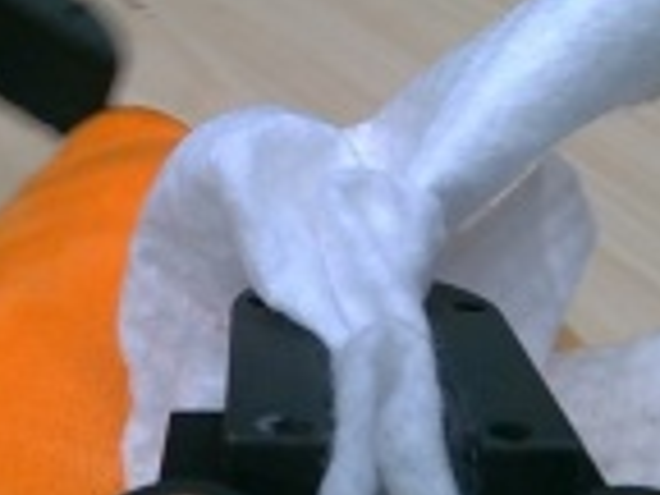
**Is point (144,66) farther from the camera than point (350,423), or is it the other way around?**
point (144,66)

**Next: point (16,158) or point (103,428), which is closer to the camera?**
point (103,428)

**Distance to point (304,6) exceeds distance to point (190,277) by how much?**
about 27.3cm

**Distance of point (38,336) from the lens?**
about 11.1cm

